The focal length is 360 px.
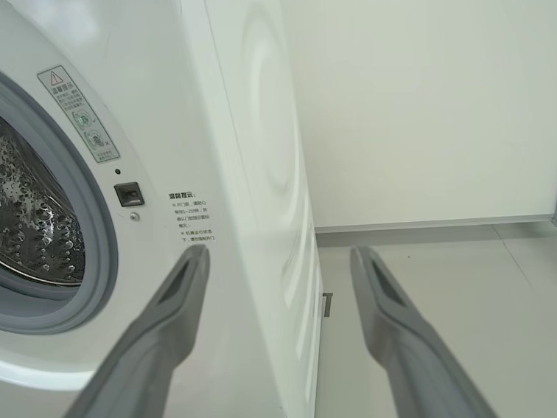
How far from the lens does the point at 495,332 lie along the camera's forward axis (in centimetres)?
65.3

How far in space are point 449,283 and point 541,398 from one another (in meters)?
0.303

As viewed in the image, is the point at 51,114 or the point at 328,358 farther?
the point at 328,358

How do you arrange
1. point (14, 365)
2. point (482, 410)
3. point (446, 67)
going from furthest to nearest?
point (446, 67), point (14, 365), point (482, 410)

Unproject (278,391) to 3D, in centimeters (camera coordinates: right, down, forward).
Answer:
(-0.2, 18.8, 35.7)

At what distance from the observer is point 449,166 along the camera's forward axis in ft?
2.724

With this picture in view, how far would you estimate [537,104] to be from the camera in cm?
75.6

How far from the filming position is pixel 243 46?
0.344 m

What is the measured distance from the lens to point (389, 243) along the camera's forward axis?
991 millimetres

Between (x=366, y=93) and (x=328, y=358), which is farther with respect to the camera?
(x=366, y=93)

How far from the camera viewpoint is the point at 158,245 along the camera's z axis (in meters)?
0.312

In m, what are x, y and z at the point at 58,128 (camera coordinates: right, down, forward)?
(-0.176, -0.064, 0.286)

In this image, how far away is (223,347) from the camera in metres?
0.334

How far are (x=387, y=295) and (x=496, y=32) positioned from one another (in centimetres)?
80.8

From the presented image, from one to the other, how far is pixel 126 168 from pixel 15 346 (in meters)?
0.312

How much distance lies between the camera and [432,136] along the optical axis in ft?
2.652

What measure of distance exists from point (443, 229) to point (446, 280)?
229mm
